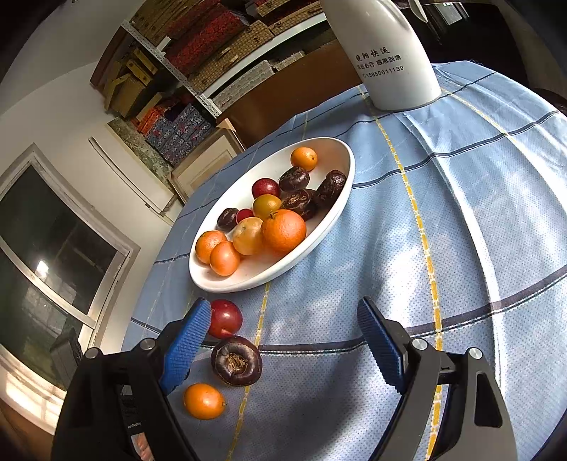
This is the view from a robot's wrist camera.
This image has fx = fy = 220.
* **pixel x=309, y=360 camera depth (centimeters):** 14.6
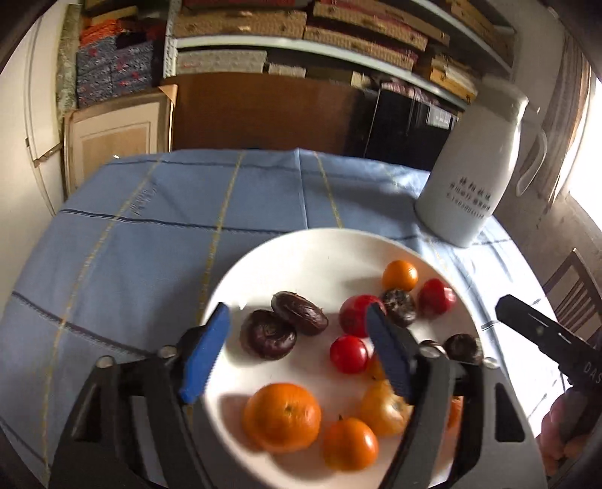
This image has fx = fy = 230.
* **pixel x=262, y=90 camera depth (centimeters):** 80.0
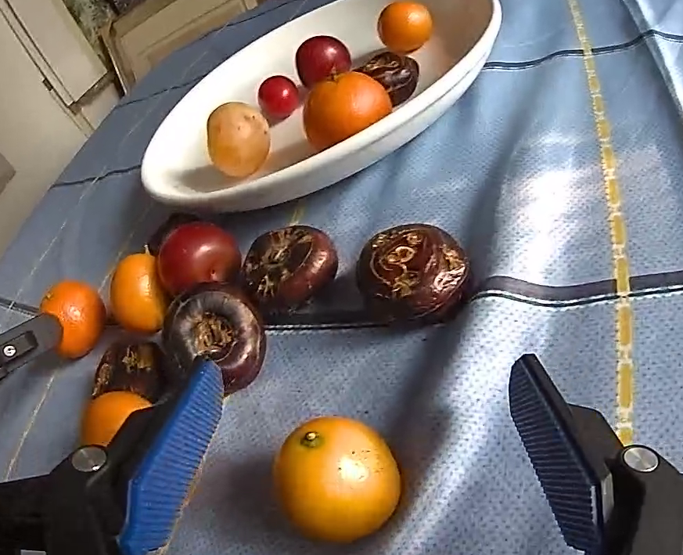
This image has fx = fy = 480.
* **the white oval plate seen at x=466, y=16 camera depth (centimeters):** 27.4
